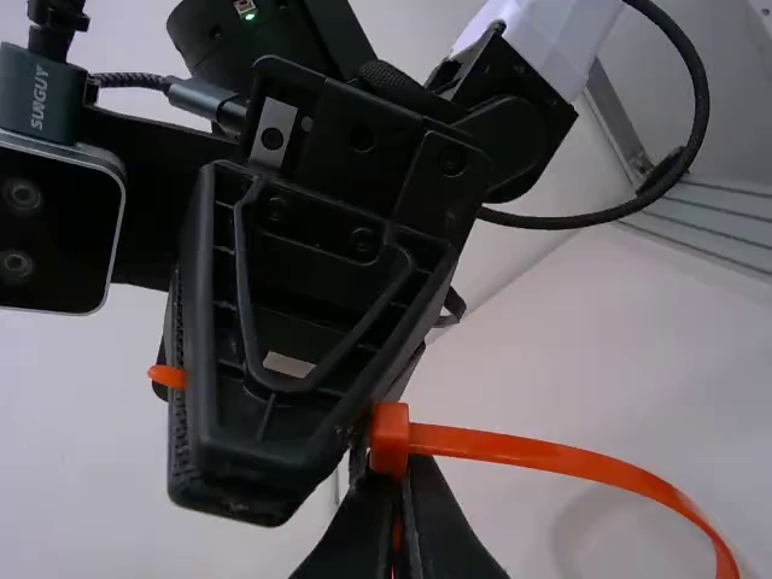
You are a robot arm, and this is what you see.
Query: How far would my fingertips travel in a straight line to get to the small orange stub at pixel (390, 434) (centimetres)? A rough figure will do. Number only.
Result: 2
